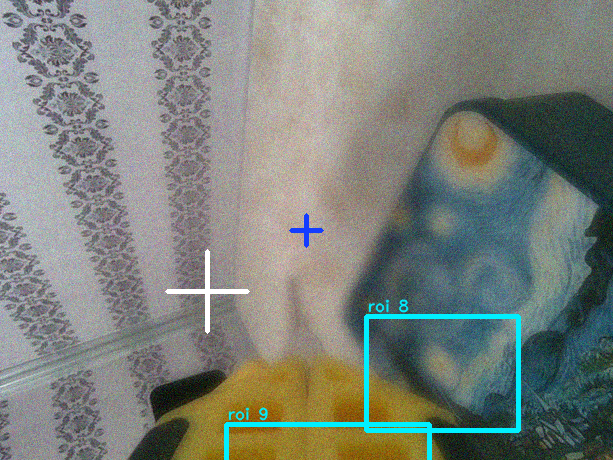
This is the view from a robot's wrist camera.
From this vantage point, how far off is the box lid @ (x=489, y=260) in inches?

The estimated depth of the box lid @ (x=489, y=260) from the camera is 5.8 inches.

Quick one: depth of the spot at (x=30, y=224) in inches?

From the lens, the spot at (x=30, y=224) is about 20.3 inches away.

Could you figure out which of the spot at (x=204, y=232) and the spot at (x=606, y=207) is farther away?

For the spot at (x=204, y=232) versus the spot at (x=606, y=207), the deeper object is the spot at (x=204, y=232).

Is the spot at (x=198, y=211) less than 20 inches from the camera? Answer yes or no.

No.

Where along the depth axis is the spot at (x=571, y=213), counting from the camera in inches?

The distance from the camera to the spot at (x=571, y=213) is 4.6 inches.

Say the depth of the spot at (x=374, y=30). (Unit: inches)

The depth of the spot at (x=374, y=30) is 10.7 inches.

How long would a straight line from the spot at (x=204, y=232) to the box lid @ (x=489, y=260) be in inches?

The vector from the spot at (x=204, y=232) to the box lid @ (x=489, y=260) has a length of 23.8 inches.

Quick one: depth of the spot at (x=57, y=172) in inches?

Along the camera's viewing axis, the spot at (x=57, y=172) is 19.0 inches out.

